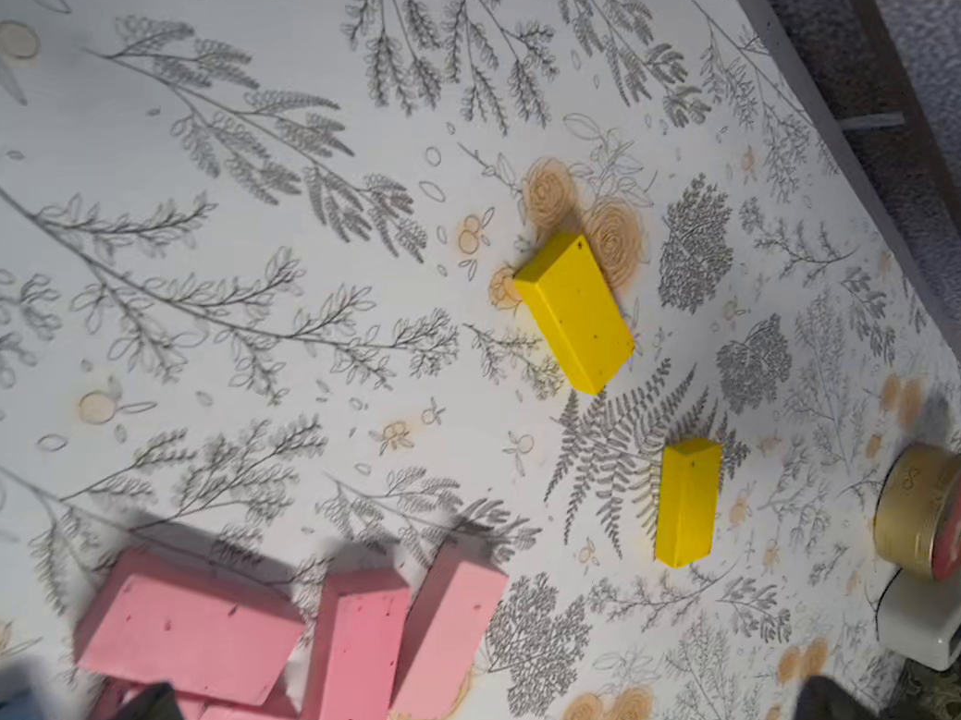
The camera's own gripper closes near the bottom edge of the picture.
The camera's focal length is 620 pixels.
does the gripper need to shift left to line up with the small magenta cube at column 190, row 628
(A) Yes
(B) No

A

fingers to the short yellow block at column 560, row 281 how far
(A) 171 mm
(B) 118 mm

A

If the end effector travels 40 mm straight along where it's pointed, does it stop short of the small magenta cube at column 190, row 628?
(A) Yes
(B) No

A

